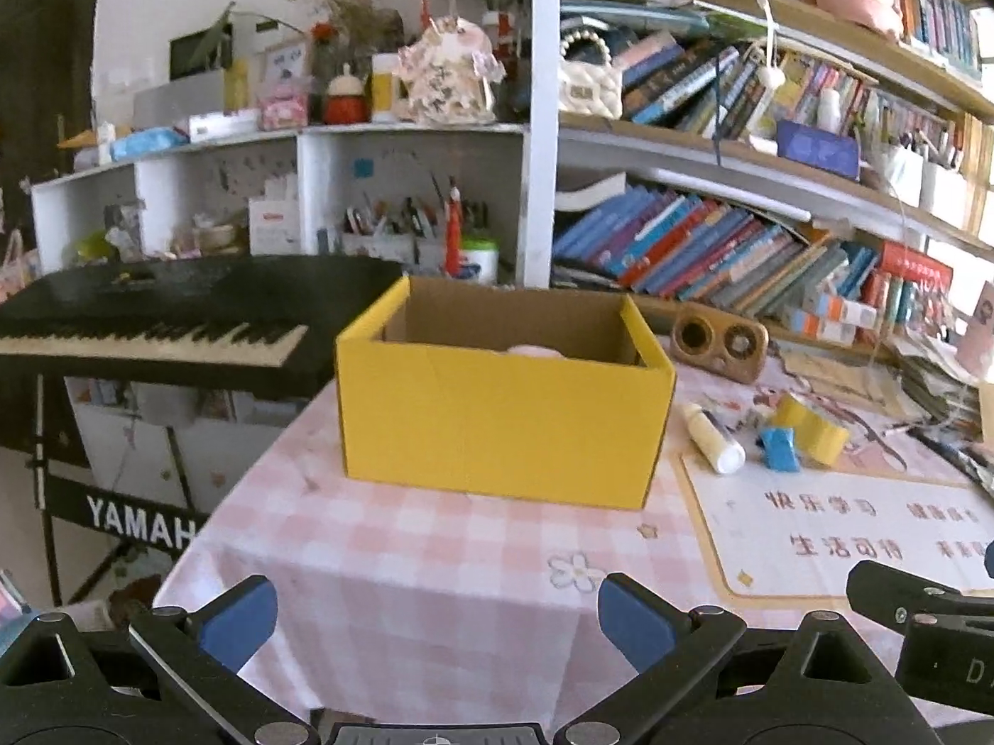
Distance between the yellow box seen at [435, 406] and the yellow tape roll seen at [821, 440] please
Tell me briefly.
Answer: It's about 381 millimeters.
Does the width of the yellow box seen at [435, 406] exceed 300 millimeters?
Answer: No
